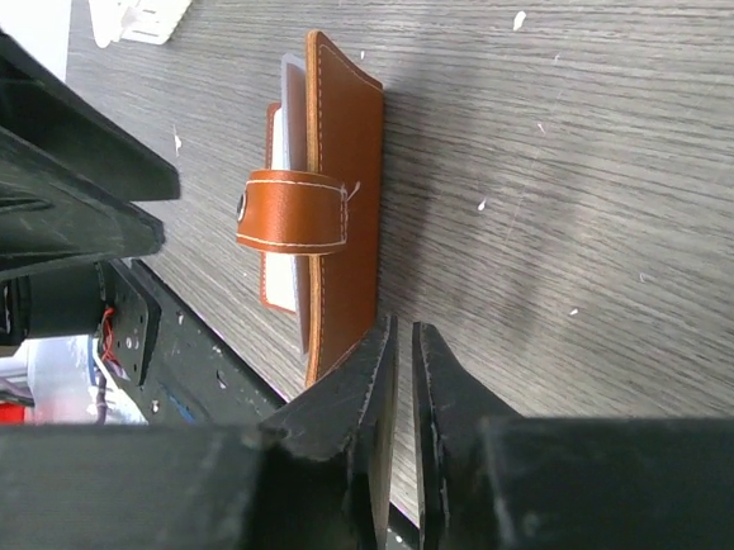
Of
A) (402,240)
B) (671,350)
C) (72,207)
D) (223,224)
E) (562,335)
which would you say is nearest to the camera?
(671,350)

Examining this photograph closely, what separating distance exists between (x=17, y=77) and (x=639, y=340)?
22.2 cm

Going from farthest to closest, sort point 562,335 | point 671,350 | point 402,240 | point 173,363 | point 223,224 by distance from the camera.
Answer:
point 173,363 > point 223,224 > point 402,240 > point 562,335 > point 671,350

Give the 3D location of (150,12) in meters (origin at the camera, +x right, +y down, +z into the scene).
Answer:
(-0.136, -0.166, 0.355)

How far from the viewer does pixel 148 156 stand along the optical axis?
0.223m

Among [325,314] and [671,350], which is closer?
[671,350]

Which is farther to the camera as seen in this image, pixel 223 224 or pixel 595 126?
pixel 223 224

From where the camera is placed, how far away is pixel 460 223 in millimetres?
195

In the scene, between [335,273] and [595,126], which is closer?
[595,126]

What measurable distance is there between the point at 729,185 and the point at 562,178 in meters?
0.047

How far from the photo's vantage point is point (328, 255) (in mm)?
187

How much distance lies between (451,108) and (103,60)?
0.432 m

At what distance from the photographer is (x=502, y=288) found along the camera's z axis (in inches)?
7.17

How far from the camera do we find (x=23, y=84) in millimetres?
200

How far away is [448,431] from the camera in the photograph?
74 mm

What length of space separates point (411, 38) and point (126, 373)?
14.00 inches

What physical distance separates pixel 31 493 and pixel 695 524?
1.48 inches

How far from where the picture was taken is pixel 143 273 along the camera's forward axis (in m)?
0.436

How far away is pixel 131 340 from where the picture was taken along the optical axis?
433mm

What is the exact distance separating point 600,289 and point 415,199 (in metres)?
0.083

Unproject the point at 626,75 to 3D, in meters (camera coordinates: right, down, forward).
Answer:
(0.073, -0.056, 0.148)

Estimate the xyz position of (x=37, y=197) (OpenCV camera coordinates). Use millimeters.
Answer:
(-104, -25, 182)

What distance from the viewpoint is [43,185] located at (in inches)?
7.08
